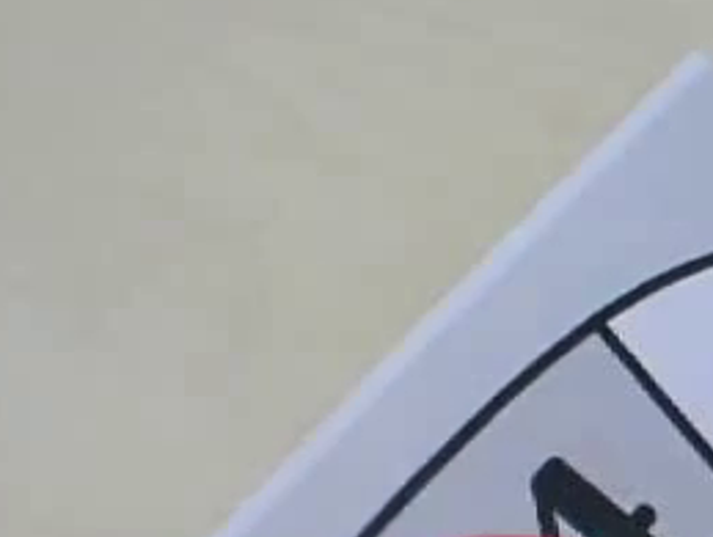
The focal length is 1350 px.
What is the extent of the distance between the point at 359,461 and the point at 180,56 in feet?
0.282

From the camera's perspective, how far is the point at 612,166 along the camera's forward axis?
22.5cm

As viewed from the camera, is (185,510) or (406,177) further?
(406,177)

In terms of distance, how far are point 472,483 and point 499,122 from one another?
0.218 feet

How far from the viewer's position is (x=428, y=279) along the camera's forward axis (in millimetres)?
217

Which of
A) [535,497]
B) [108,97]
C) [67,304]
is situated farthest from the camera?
[108,97]

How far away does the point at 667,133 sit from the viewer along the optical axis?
227mm

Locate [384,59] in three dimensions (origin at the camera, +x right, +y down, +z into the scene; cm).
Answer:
(0.5, -3.7, 24.2)

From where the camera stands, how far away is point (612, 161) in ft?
0.740

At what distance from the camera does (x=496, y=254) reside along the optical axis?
0.218 m

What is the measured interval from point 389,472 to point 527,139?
6.5cm

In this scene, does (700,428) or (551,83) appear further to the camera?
(551,83)

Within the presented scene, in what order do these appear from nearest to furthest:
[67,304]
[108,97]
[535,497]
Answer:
[535,497]
[67,304]
[108,97]

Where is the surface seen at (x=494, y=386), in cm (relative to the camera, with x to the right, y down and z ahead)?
(2.1, 1.8, 20.5)

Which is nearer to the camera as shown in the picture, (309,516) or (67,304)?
(309,516)

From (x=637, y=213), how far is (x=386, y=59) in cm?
5.4

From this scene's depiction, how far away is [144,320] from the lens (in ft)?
0.714

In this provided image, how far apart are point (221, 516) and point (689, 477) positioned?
0.069 m

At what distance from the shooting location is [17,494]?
0.204m

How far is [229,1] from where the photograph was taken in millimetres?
252

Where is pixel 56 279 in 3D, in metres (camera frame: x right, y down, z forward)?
(-0.048, 0.002, 0.224)

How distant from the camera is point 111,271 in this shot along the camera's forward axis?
223mm

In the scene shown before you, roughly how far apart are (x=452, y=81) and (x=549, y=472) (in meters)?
0.075
